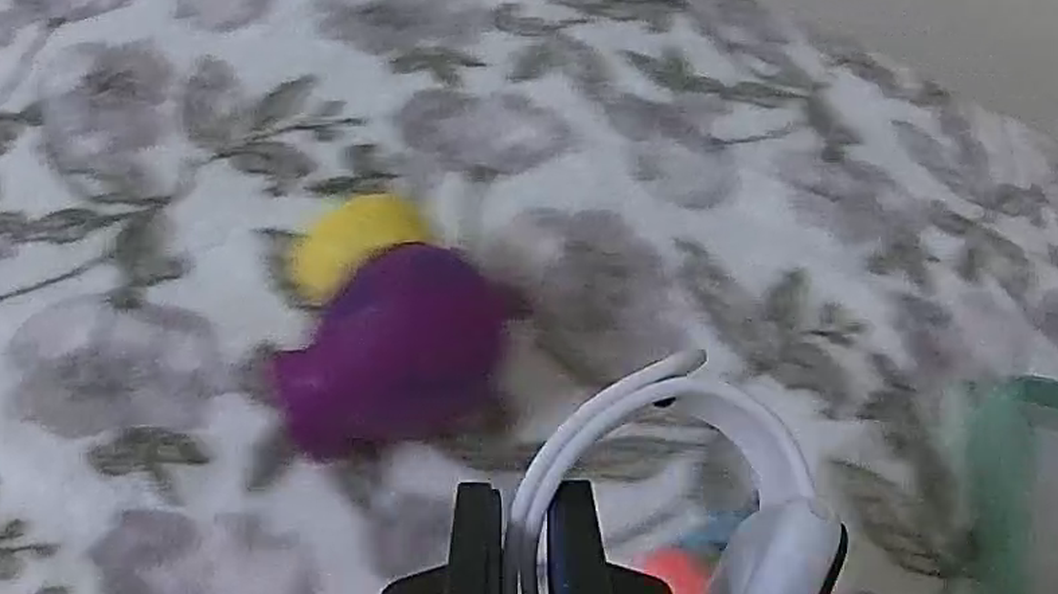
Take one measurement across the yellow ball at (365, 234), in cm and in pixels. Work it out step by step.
Real span ≈ 4.3 cm
Edge pixels: (292, 277), (414, 206)
Apparent span = sqrt((414 - 292)^2 + (277 - 206)^2) = 141 px
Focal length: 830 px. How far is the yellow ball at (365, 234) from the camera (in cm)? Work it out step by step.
Distance = focal length * real span / apparent span = 830 * 4.3 / 141 = 25.3 cm
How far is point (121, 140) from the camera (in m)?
0.289
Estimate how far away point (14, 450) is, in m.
0.223
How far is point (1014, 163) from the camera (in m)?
0.370
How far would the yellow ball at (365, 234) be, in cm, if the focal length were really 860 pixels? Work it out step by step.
Distance = focal length * real span / apparent span = 860 * 4.3 / 141 = 26.2 cm
